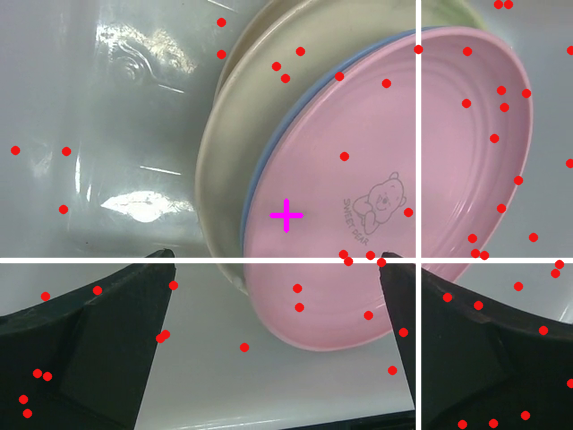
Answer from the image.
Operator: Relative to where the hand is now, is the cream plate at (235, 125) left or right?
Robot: Left.
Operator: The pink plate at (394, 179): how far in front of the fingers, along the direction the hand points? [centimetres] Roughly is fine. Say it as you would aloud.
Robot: Seven centimetres.
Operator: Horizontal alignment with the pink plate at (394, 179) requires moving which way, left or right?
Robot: Right.
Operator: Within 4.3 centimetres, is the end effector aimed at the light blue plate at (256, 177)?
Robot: Yes.
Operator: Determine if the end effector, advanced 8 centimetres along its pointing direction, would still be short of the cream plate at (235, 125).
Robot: No.
